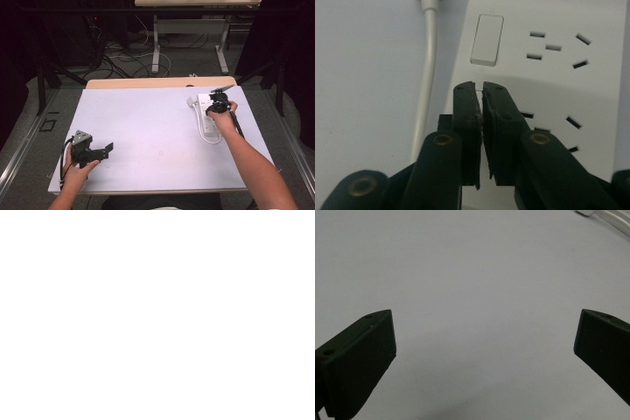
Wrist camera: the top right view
The rectangular rocker switch at (x=486, y=40) measures 14 mm across.
Taking its longest dimension, the rectangular rocker switch at (x=486, y=40) measures about 29 mm.
